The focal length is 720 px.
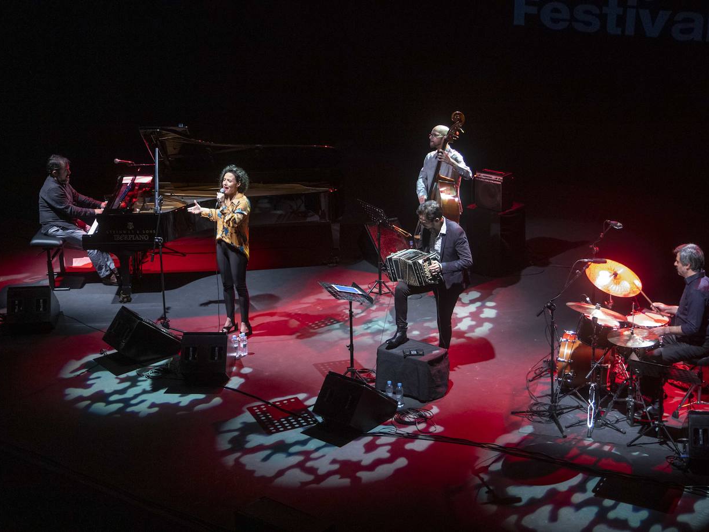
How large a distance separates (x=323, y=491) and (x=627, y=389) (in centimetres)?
276

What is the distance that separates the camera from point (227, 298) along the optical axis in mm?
7384

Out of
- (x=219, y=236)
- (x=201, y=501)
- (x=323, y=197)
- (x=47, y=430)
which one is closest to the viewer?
(x=201, y=501)

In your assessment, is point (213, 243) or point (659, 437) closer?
point (659, 437)

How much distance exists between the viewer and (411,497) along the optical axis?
15.8 ft

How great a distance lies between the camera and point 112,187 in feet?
37.5

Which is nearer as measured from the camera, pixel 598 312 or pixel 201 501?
pixel 201 501

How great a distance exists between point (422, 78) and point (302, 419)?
332 inches

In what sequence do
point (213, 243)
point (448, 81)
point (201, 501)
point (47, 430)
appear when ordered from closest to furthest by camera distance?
point (201, 501)
point (47, 430)
point (213, 243)
point (448, 81)

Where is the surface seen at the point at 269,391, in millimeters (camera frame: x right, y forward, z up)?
(-743, 6341, -1102)

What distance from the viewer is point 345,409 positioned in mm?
5560

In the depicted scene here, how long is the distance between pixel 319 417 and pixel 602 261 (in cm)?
272

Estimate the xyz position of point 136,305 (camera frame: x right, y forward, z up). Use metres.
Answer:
(-2.50, 8.34, -0.45)

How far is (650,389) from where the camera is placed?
574 centimetres

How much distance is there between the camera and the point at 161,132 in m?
8.77

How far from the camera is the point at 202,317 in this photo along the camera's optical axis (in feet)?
26.2

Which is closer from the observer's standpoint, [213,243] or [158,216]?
[158,216]

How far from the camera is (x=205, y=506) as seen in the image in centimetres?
477

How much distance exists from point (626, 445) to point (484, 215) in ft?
13.8

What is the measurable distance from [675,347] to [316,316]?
3731 millimetres

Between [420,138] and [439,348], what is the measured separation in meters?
7.93

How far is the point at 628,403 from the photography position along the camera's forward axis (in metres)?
5.63

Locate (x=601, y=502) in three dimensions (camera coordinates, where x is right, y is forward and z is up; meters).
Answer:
(1.61, 4.68, -1.54)
